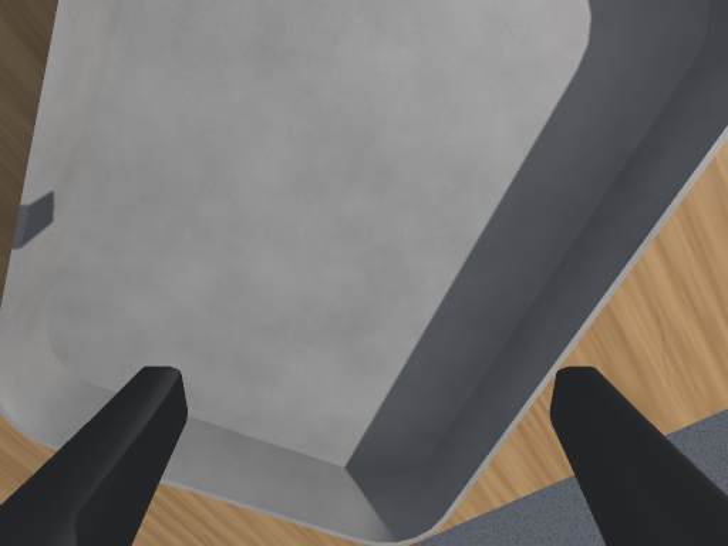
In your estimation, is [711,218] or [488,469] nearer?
[711,218]

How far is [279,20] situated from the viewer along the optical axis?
0.708 ft

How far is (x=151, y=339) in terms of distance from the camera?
28.0cm

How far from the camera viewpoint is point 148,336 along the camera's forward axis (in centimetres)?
27.9

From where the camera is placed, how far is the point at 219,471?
28.0cm

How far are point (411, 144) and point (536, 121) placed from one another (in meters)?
0.052

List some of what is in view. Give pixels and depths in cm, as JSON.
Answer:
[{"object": "tray", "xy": [344, 228], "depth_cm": 25.4}]

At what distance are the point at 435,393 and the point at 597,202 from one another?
12.2 centimetres

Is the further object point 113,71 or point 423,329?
point 423,329

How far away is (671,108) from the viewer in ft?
0.736

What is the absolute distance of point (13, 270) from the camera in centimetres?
21.5

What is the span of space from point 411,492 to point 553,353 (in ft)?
0.397

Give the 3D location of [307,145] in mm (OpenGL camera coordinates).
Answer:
(-23, 53, -237)

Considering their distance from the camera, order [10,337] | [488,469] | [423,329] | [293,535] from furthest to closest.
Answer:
[293,535], [488,469], [423,329], [10,337]

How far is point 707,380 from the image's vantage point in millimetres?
295

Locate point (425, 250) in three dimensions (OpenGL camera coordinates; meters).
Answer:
(0.028, 0.010, -0.259)

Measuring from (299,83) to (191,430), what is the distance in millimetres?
182

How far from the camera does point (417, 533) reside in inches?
11.10
